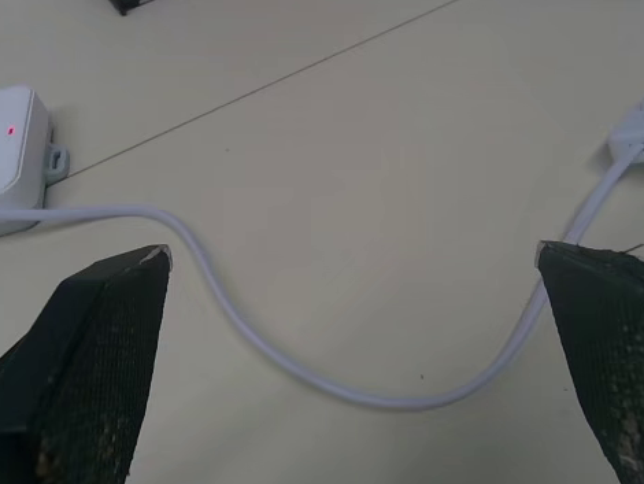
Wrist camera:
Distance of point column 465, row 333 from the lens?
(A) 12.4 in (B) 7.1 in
(B) 7.1 in
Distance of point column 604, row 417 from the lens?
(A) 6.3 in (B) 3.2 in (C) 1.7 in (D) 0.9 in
(B) 3.2 in
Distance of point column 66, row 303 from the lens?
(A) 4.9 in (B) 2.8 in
(B) 2.8 in
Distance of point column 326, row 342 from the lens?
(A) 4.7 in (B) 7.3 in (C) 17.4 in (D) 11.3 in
(B) 7.3 in
